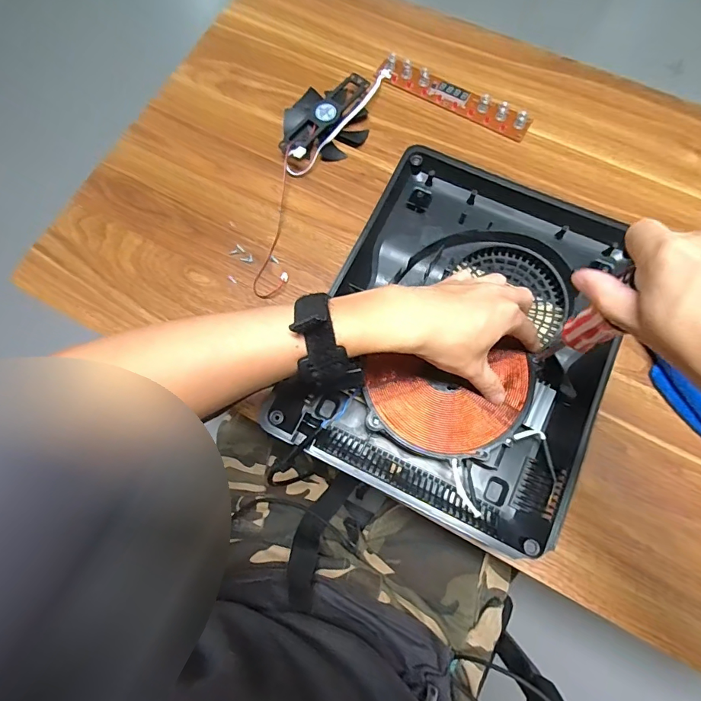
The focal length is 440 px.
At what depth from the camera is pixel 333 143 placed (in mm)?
537

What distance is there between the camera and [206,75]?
596 millimetres

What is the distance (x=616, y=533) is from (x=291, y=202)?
486mm

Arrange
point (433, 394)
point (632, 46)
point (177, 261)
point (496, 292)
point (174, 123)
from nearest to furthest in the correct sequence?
point (496, 292), point (433, 394), point (177, 261), point (174, 123), point (632, 46)

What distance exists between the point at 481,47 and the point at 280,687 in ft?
2.457

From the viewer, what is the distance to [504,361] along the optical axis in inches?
16.10

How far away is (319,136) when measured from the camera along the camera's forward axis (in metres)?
0.534

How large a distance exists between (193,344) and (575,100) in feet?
1.867

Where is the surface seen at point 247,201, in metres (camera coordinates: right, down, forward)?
(-0.124, -0.179, 0.528)

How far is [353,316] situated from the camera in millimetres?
306

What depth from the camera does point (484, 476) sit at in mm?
416

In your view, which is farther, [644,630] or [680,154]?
[680,154]

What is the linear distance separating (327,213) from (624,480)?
0.422 metres

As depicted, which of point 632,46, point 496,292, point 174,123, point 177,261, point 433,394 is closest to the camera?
point 496,292

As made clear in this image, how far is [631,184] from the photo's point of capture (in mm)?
521

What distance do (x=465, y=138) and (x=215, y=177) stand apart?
0.316 metres

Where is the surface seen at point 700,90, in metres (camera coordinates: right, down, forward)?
(1.538, -1.143, 1.925)

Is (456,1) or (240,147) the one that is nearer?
(240,147)

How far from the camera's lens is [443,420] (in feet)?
1.310

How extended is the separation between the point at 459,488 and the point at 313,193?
36.7 cm

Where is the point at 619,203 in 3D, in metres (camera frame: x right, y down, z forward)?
(0.315, -0.172, 0.514)

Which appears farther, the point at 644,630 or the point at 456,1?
the point at 456,1

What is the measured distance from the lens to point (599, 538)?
0.412m
